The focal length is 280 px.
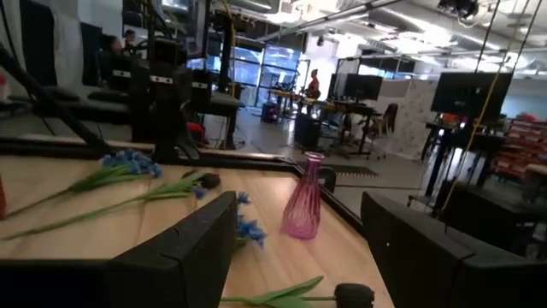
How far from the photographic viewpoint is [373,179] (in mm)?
3812

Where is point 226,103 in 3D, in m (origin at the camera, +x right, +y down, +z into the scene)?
(-0.201, -0.209, 1.136)

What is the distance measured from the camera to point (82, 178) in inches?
21.77

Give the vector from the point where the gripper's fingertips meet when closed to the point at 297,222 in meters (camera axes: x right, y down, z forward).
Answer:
(0.025, 0.096, 0.370)

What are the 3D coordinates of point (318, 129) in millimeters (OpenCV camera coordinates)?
(719, -434, 4738)

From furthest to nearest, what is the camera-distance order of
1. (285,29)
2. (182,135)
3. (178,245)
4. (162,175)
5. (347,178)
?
(285,29) → (347,178) → (182,135) → (162,175) → (178,245)

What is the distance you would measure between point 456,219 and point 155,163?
2190 millimetres

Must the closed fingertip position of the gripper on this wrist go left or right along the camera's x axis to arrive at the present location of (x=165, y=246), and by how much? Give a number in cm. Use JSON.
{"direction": "left", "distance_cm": 3.6}

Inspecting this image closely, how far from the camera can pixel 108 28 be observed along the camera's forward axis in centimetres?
469.8

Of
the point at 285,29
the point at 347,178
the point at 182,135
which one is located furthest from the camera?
the point at 285,29

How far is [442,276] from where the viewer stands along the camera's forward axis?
6.3cm

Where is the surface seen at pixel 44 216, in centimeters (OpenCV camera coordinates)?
(-34.7, 9.2, 41.1)

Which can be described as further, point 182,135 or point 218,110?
point 218,110

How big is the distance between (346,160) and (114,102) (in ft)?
12.872

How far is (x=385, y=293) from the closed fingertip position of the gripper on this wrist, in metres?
0.353

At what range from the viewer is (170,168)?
2.277 ft

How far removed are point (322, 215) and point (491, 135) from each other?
2.519m

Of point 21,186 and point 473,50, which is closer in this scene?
point 21,186

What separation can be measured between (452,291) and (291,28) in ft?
18.863

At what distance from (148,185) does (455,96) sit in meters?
2.819

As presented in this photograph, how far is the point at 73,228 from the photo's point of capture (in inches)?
15.66

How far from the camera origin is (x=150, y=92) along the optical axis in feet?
1.765

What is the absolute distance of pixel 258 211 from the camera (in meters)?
0.552

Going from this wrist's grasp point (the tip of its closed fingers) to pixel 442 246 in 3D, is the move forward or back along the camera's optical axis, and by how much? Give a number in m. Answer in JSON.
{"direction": "back", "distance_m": 0.046}

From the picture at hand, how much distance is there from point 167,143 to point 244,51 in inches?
204.72

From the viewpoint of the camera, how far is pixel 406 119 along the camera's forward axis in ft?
17.634

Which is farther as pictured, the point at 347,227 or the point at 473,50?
the point at 473,50
